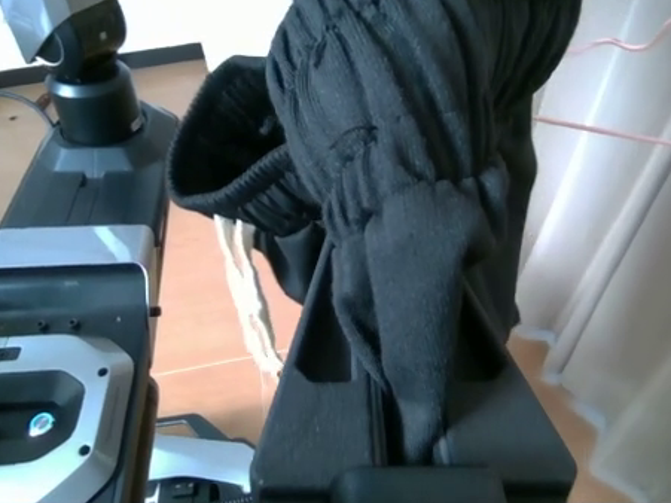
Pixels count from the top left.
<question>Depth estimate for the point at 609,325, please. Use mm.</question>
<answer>1037</answer>
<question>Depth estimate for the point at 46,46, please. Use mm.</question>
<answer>471</answer>
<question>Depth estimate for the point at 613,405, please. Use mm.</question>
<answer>1126</answer>
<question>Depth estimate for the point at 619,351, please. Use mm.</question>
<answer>1047</answer>
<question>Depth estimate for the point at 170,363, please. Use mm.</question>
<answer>1396</answer>
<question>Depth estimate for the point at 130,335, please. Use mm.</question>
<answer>429</answer>
